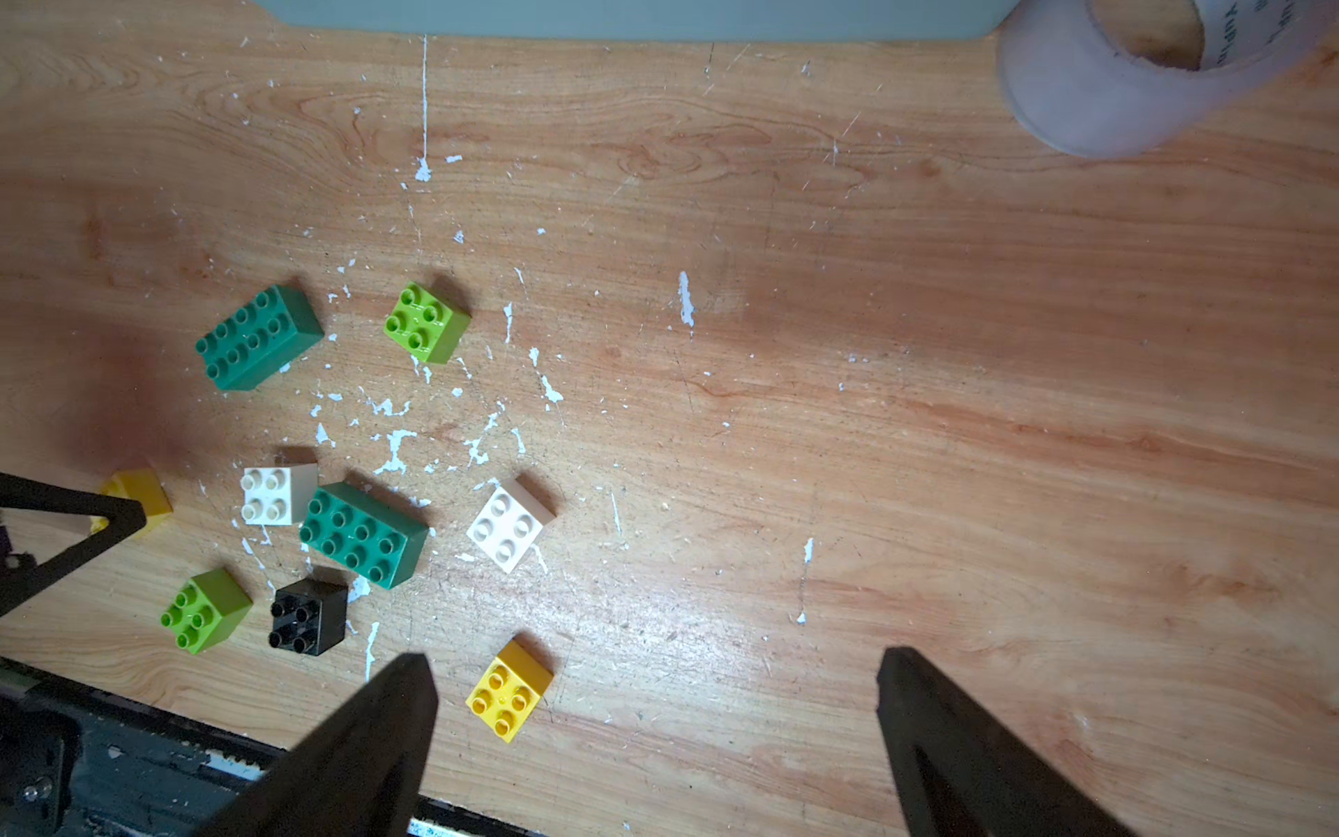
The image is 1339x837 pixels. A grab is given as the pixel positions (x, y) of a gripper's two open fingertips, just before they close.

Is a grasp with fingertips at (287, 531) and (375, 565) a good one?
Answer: No

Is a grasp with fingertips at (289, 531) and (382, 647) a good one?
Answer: No

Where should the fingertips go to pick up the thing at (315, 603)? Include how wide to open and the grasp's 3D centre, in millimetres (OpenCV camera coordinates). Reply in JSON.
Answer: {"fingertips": [[275, 587], [362, 621]], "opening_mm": 62, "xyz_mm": [-203, 110, 283]}

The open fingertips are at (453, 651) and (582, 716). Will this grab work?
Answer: Yes

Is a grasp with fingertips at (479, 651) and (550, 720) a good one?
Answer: Yes

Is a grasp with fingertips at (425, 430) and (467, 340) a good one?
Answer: No

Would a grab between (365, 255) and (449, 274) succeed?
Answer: No

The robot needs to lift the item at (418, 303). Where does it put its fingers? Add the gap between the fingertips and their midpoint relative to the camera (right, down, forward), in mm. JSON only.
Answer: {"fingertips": [[427, 377], [451, 279]], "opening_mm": 54, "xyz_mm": [-125, -43, 271]}

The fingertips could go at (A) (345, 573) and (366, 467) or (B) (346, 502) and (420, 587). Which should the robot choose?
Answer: A

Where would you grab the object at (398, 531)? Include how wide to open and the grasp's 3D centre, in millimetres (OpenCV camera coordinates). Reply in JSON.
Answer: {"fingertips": [[329, 562], [397, 485]], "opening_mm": 63, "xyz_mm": [-173, 65, 278]}

